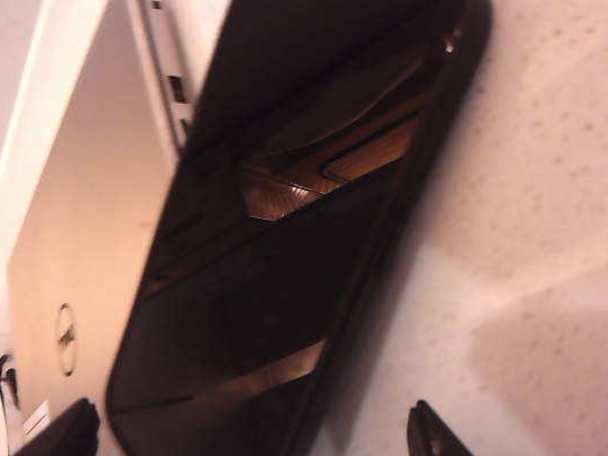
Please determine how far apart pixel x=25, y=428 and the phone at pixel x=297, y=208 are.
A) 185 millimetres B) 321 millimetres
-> B
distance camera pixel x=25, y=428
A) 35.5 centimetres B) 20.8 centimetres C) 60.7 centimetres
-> A
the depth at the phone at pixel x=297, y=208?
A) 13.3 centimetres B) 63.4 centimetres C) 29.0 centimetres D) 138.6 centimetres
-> A
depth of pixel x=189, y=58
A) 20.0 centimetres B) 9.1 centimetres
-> A
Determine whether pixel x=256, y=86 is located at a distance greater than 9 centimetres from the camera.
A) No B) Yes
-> B
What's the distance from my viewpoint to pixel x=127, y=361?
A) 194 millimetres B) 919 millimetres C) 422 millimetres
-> A
